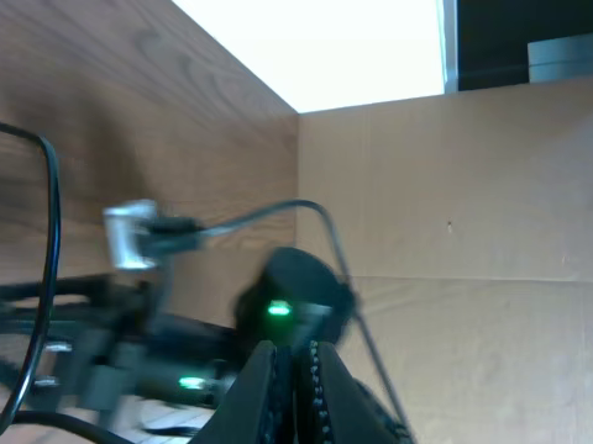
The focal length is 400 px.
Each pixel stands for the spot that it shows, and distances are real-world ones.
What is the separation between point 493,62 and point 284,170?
513 mm

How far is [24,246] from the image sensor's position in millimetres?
373

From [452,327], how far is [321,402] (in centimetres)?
88.7

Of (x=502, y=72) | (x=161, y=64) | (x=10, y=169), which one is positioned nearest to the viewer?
(x=10, y=169)

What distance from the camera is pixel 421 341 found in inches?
34.98

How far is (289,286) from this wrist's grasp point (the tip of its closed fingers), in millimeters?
140

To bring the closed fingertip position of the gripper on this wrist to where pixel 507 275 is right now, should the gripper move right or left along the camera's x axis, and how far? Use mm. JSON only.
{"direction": "right", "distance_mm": 440}

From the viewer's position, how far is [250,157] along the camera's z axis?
0.80 metres

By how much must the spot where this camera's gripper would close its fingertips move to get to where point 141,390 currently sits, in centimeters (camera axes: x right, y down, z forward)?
(-9.5, 7.0, 15.1)

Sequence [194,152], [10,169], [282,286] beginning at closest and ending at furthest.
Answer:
[282,286]
[10,169]
[194,152]

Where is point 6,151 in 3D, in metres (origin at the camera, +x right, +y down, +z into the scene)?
(-0.262, -0.064, 0.359)

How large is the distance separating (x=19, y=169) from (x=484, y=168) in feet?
2.73

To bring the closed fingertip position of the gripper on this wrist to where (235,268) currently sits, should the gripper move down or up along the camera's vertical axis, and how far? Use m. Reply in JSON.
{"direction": "down", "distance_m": 0.052}

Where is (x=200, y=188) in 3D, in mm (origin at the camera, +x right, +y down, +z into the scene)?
(-152, -54, 638)

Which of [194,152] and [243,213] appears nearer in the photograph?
[194,152]

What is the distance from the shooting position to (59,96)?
40.9cm

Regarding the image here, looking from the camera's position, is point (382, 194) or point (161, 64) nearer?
point (161, 64)

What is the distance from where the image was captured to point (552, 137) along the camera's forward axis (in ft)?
2.68

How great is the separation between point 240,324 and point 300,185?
795mm

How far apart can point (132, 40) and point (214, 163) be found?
22.8cm

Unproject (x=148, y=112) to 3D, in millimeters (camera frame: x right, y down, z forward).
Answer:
(-196, -145, 531)

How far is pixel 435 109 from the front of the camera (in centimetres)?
91.3

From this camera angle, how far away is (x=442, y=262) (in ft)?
2.90

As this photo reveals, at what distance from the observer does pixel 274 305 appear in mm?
233

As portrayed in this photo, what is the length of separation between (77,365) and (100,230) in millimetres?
273

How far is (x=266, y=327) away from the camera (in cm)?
23.9

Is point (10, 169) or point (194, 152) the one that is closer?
point (10, 169)
